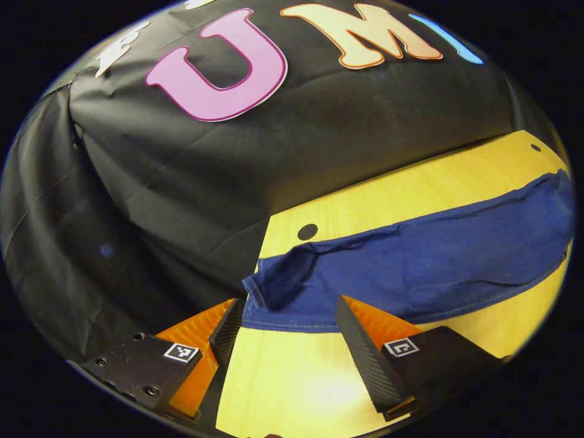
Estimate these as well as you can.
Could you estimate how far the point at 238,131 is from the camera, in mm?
424
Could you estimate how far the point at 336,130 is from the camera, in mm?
413
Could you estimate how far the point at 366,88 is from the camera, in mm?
320
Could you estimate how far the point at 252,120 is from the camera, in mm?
403
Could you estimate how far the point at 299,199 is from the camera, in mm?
551
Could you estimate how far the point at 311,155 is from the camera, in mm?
464
